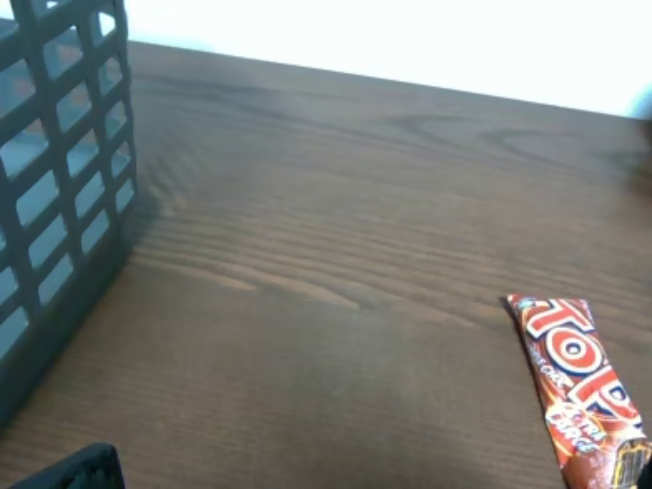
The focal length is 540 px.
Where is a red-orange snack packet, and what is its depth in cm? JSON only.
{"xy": [602, 448], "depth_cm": 24.5}
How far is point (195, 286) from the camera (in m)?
0.32
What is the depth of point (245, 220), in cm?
37.1
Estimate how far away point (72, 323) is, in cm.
27.4
